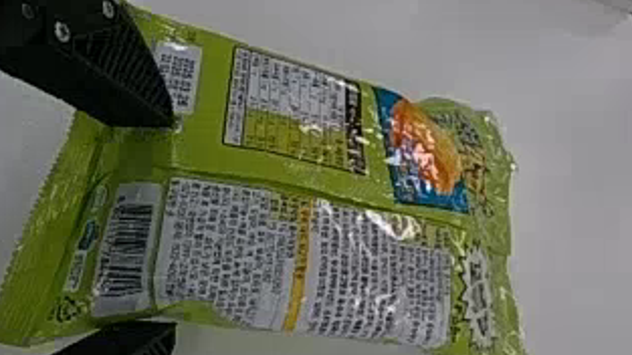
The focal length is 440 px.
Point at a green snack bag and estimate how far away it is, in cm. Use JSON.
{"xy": [297, 214], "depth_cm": 18.0}
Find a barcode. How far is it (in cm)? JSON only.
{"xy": [130, 228], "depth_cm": 16.2}
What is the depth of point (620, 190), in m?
0.35
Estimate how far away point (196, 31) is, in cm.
20.5
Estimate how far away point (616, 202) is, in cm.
34.1
